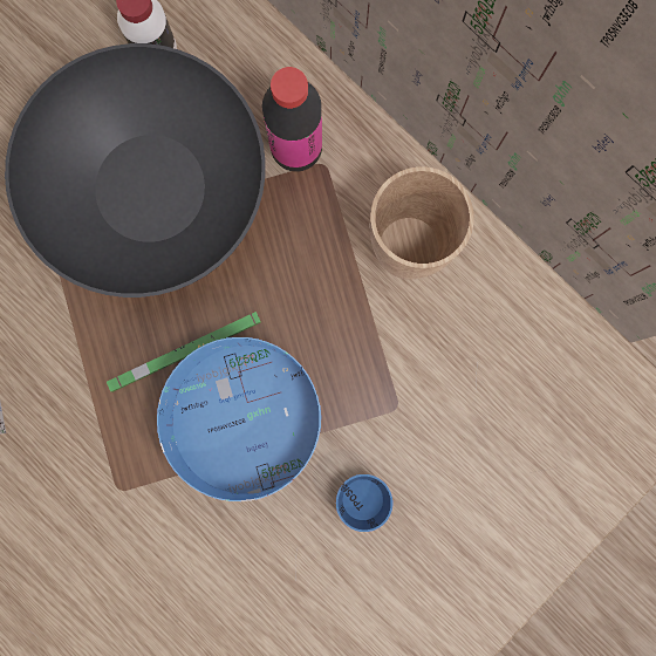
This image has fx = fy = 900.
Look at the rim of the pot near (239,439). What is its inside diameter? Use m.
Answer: 0.14
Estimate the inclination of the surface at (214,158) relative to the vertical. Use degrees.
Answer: 55
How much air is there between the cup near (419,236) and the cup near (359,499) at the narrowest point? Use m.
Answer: 0.18
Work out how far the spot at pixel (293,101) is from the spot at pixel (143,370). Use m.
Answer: 0.30
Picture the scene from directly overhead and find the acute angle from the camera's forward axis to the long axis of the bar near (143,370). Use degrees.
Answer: 65
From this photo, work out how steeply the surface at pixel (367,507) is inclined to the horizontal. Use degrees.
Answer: 0
